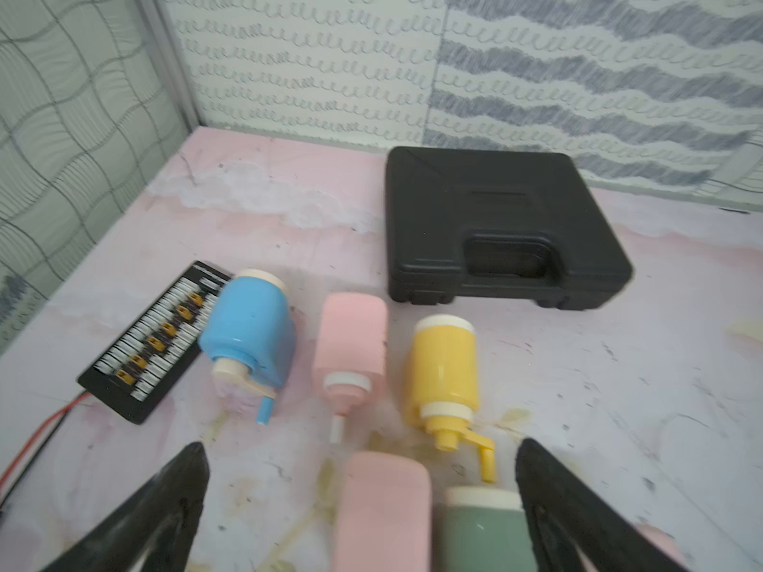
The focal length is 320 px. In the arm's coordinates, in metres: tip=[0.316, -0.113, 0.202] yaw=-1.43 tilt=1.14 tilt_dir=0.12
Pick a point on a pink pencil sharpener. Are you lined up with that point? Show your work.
Pink pencil sharpener: pixel (382, 510)
Where the gripper would land if lowered straight down: (351, 501)
Gap right in the picture ≈ 0.017 m
Gap up in the picture ≈ -0.004 m
Picture right, in the arm's axes = (cos(yaw), sin(yaw)) = (cos(-1.43), sin(-1.43)) = (0.140, -0.990)
Picture up, in the arm's axes = (-sin(yaw), cos(yaw)) = (0.990, 0.140)
Move = gap right * picture right + gap up * picture up = 0.017 * (0.140, -0.990) + (-0.004) * (0.990, 0.140) = (-0.002, -0.017) m
Goal = tip + move = (0.316, -0.113) + (-0.002, -0.017) = (0.314, -0.130) m
Length of the move = sqrt((-0.002)^2 + (-0.017)^2) = 0.017 m
Lined up (within 0.02 m)? 0.017 < 0.02, so yes
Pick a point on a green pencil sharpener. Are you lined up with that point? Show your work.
Green pencil sharpener: pixel (486, 529)
Where the gripper would land if lowered straight down: (351, 501)
Gap right in the picture ≈ 0.073 m
Gap up in the picture ≈ -0.012 m
Picture right, in the arm's axes = (cos(yaw), sin(yaw)) = (cos(-1.43), sin(-1.43)) = (0.140, -0.990)
Picture up, in the arm's axes = (-sin(yaw), cos(yaw)) = (0.990, 0.140)
Move = gap right * picture right + gap up * picture up = 0.073 * (0.140, -0.990) + (-0.012) * (0.990, 0.140) = (-0.002, -0.074) m
Goal = tip + move = (0.316, -0.113) + (-0.002, -0.074) = (0.314, -0.187) m
Length of the move = sqrt((-0.002)^2 + (-0.074)^2) = 0.074 m
Lined up (within 0.02 m)? 0.074 >= 0.02, so no
